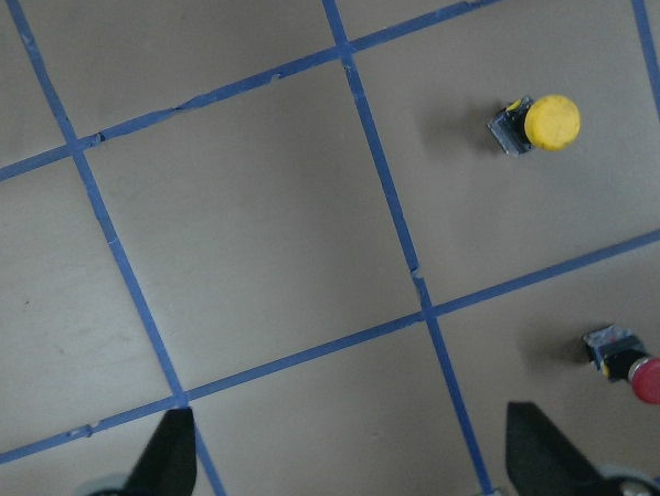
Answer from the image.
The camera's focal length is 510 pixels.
Is the yellow button right of the gripper or left of it? Use a full sentence. In the photo, the yellow button is found to the right of the gripper.
Please estimate how far the yellow button lies ahead of the gripper tips along its pointing axis. Give it in centimetres. Use a full sentence. Depth-wise, along the approach, the yellow button lies in front of the fingers by 20.5 centimetres.
